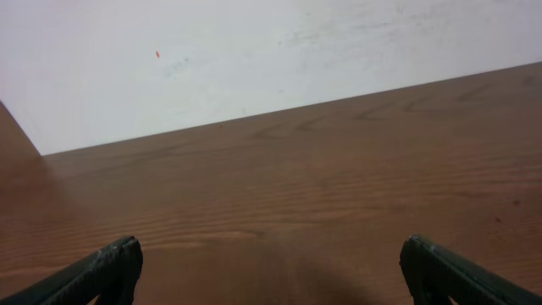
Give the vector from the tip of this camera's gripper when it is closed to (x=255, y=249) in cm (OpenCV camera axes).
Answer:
(-1.9, 7.3, 20.8)

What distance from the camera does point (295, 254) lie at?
0.946 ft

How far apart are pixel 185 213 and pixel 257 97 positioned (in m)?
0.32

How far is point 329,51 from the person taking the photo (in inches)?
22.12

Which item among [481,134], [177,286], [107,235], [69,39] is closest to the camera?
[177,286]

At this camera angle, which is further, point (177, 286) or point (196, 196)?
point (196, 196)

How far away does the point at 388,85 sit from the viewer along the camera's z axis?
0.60m

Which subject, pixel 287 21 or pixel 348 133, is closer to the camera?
pixel 348 133

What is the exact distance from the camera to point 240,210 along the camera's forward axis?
361 mm

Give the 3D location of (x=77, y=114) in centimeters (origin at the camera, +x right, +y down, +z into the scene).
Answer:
(-42.8, -8.3, 59.6)

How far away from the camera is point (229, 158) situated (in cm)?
47.8

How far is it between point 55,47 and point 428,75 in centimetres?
76.5

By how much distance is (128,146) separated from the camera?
595 millimetres

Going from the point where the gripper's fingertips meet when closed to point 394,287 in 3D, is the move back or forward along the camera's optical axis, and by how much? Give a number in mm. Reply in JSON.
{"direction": "forward", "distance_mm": 146}

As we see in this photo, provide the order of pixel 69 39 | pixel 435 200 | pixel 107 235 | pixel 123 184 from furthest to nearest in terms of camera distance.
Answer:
pixel 69 39 → pixel 123 184 → pixel 107 235 → pixel 435 200

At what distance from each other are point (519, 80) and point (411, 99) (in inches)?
8.61

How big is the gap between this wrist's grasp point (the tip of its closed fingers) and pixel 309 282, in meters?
0.19

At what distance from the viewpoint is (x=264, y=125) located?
1.850ft

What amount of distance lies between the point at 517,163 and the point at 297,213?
0.947 ft

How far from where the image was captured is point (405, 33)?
1.814 ft

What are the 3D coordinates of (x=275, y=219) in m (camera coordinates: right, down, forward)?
(0.003, 0.081, 0.335)

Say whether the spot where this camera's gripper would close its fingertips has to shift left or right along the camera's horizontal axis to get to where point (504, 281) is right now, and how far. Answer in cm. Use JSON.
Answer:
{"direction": "right", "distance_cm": 5.4}

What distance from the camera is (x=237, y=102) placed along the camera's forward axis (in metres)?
0.60

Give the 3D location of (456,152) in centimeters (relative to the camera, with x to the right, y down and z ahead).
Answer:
(25.9, -0.1, 38.6)

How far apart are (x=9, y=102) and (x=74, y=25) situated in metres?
0.23

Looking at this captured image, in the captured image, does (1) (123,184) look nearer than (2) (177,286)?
No

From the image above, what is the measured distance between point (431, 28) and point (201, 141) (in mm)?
519
